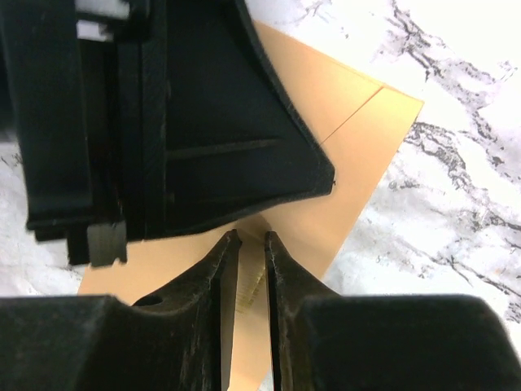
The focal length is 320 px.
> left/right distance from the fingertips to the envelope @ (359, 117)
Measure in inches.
The horizontal offset in the image from the tool tip to the envelope @ (359, 117) is 1.8 inches right.
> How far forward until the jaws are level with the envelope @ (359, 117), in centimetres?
The along-axis distance from the fingertips to the envelope @ (359, 117) works out to 3.1 centimetres.
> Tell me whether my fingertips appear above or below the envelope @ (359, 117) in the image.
In the image, the fingertips are below the envelope @ (359, 117).
